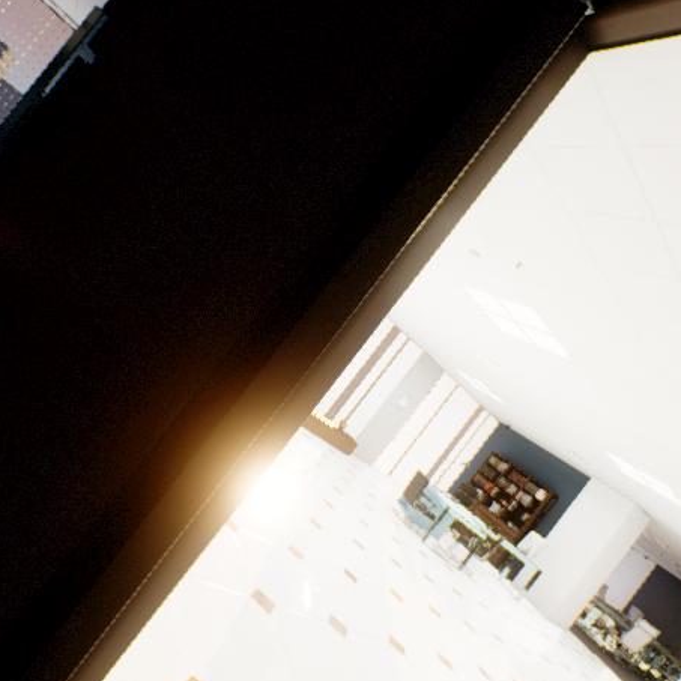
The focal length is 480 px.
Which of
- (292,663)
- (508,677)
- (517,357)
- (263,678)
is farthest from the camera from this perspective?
(517,357)

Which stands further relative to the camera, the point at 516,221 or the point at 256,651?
the point at 516,221

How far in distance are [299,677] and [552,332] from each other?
3.66 m

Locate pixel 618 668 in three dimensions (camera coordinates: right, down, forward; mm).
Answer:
(6079, 7226, 11210)

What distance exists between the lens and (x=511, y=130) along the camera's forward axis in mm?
1171

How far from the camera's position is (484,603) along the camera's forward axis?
7524mm

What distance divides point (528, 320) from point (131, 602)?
460 cm

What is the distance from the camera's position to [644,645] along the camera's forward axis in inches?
453

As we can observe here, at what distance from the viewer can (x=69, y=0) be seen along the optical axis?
223 inches

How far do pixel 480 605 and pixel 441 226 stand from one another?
7541mm

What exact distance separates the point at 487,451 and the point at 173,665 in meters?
12.6

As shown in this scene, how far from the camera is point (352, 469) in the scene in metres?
9.74

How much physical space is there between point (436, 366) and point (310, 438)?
4063 millimetres

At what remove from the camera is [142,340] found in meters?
1.07

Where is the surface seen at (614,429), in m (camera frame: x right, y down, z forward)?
(3.47, 1.13, 6.44)

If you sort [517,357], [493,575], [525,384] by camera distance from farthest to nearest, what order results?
1. [493,575]
2. [525,384]
3. [517,357]

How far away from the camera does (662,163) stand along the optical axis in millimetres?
2125

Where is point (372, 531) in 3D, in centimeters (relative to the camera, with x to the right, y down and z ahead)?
(40, 257, 656)

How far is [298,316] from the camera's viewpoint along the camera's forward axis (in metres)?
1.06

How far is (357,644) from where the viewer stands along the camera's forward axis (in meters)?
3.48

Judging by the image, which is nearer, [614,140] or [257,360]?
[257,360]

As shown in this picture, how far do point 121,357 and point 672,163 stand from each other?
227 cm

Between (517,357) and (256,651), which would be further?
(517,357)
